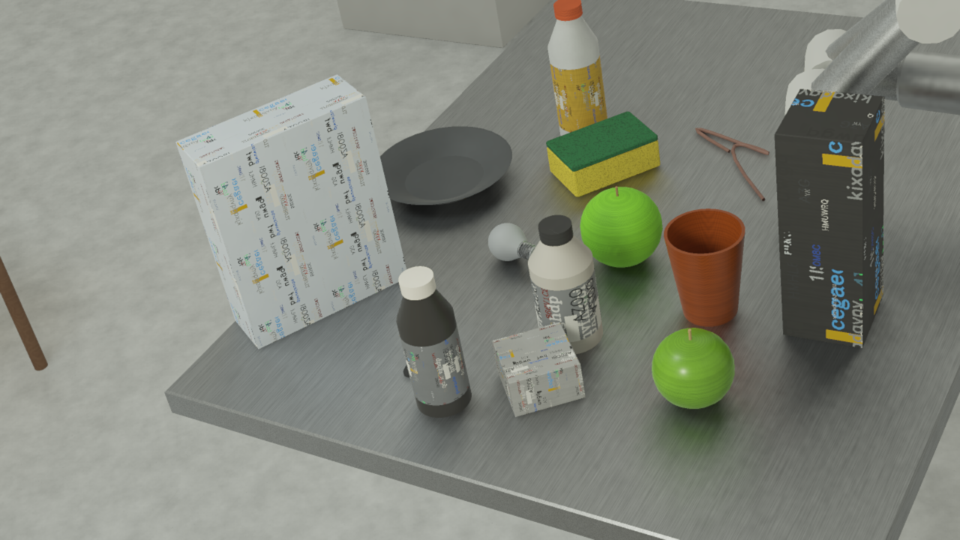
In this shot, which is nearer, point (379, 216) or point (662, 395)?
point (662, 395)

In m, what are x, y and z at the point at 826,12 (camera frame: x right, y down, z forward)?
(0.868, -0.646, 3.576)

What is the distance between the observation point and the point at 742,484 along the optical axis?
1146 mm

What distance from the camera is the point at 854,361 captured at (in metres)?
1.24

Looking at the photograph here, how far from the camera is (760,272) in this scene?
136.2cm

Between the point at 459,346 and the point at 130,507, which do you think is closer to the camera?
the point at 459,346

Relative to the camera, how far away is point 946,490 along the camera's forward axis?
2.26 meters

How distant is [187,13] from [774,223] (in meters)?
3.08

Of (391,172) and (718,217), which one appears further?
(391,172)

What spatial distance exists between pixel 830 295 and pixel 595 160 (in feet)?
1.14

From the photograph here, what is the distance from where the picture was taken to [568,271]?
1.26 metres

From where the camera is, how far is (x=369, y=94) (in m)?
3.61

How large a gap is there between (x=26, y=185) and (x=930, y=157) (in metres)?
2.59

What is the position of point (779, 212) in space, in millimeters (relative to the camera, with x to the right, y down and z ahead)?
(253, -48, 1204)

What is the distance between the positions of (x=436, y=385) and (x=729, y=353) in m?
0.25

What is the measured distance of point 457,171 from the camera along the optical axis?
1586mm

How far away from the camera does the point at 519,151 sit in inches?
63.24
